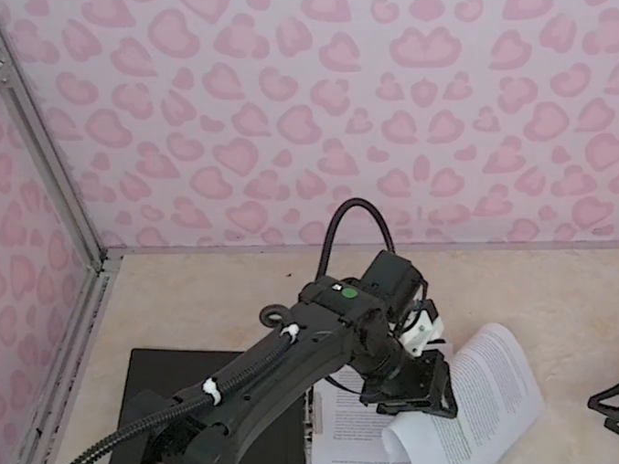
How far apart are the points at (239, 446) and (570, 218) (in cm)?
89.1
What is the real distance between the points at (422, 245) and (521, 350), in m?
0.34
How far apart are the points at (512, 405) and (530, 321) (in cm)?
21.8
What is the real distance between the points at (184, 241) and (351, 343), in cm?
69.8
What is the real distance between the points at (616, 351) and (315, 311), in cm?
63.1
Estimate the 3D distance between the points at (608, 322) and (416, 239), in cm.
37.1
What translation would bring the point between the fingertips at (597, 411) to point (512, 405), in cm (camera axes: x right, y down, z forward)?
-9.7, 0.2, 7.1
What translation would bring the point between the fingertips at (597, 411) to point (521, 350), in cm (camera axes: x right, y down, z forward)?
-7.5, -7.2, 11.5
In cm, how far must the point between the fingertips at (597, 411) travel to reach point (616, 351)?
24.3
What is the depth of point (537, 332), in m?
1.12
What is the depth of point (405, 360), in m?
0.77
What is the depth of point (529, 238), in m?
1.26
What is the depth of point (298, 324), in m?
0.63
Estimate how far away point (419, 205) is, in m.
1.20
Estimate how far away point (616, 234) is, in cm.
125.7
